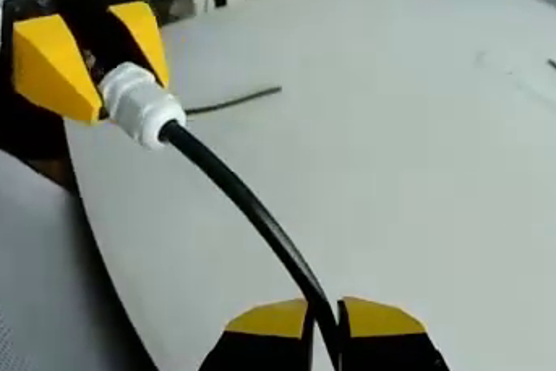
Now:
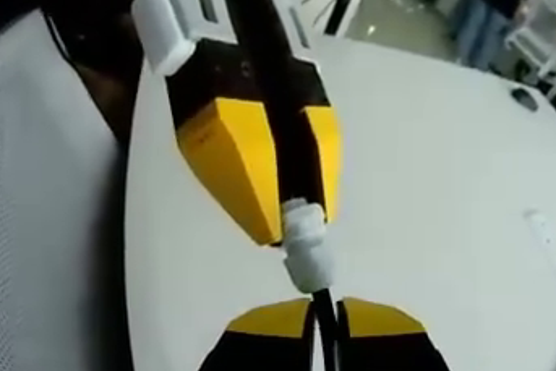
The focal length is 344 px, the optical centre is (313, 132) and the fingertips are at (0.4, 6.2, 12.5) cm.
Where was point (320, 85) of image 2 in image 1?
out of view
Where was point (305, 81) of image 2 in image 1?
out of view
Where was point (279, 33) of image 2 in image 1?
out of view
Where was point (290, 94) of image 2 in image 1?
[94, 5]
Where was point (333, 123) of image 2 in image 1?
[144, 10]
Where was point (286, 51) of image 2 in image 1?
out of view
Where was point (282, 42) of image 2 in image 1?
out of view
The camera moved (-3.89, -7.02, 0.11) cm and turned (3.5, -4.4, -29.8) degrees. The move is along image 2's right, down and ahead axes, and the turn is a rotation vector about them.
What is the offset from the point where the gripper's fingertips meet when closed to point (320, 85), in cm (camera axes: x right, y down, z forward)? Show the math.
In image 1: out of view, so can't triangulate
Estimated depth ~ 14.4 cm
Right of the camera = (x - centre x) * depth / focal length = (320 - 313) * 14.4 / 344 = 0.3 cm
Down from the camera = (y - centre y) * depth / focal length = (85 - 132) * 14.4 / 344 = -2.0 cm
Offset = (right, down, depth) - fingertips = (0.3, -2.0, 14.4) - (0.4, 6.2, 12.5) = (-0.1, -8.2, 1.9) cm
Would the fingertips close on that exact spot? no
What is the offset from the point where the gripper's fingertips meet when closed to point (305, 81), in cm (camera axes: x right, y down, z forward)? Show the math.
In image 1: out of view, so can't triangulate
Estimated depth ~ 13.8 cm
Right of the camera = (x - centre x) * depth / focal length = (305 - 313) * 13.8 / 344 = -0.3 cm
Down from the camera = (y - centre y) * depth / focal length = (81 - 132) * 13.8 / 344 = -2.0 cm
Offset = (right, down, depth) - fingertips = (-0.3, -2.0, 13.8) - (0.4, 6.2, 12.5) = (-0.7, -8.2, 1.3) cm
Would the fingertips close on that exact spot? no
